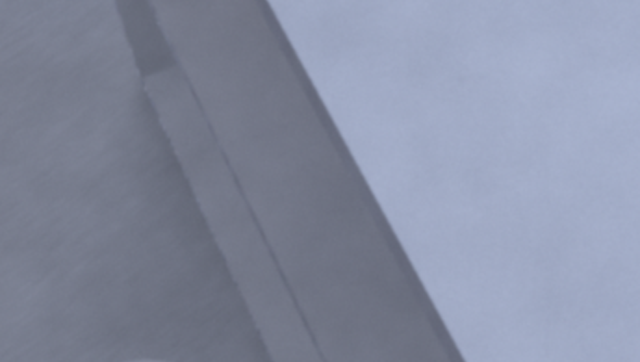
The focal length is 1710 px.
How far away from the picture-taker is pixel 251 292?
0.840 m

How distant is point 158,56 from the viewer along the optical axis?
0.925 m

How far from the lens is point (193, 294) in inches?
33.86

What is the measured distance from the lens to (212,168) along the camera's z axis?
889 millimetres

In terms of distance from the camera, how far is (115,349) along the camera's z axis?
0.846 meters

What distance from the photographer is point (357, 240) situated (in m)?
0.590
